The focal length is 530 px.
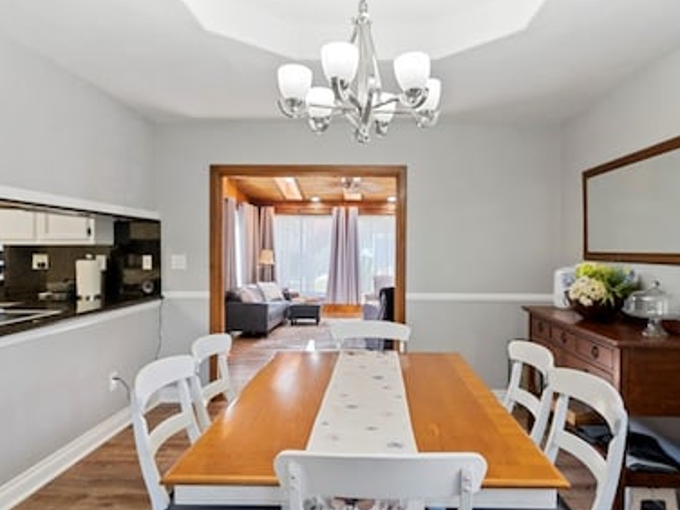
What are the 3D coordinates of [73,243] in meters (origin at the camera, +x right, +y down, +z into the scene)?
(-1.88, -0.08, 3.88)

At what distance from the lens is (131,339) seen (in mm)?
3993

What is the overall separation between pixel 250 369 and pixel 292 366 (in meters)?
3.54

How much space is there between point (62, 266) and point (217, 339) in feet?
6.91

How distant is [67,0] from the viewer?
7.59ft

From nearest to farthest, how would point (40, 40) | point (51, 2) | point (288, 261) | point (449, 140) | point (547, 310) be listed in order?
point (51, 2) → point (40, 40) → point (547, 310) → point (449, 140) → point (288, 261)

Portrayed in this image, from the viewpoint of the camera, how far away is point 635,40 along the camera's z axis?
2.52m

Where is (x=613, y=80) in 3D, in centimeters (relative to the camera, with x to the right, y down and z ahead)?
(169, -107, 314)

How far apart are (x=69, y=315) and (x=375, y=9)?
7.85 feet

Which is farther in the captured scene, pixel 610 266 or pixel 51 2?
pixel 610 266

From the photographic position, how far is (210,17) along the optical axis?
8.33 ft

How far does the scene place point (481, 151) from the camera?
4338 mm

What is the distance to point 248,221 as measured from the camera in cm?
974

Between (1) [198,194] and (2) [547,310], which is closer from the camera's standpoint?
(2) [547,310]

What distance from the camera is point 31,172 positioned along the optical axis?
2.92m

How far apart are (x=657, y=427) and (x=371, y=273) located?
8027 millimetres

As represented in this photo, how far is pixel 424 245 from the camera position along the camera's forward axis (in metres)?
4.37

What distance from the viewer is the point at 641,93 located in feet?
9.81

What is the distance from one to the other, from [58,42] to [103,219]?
1517 millimetres

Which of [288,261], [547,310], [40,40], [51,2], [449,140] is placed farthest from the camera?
[288,261]

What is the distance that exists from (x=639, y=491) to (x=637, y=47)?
2171 mm

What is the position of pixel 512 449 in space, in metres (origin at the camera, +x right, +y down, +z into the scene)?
(0.48, 0.53, 1.42)

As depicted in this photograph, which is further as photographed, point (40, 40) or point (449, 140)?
point (449, 140)
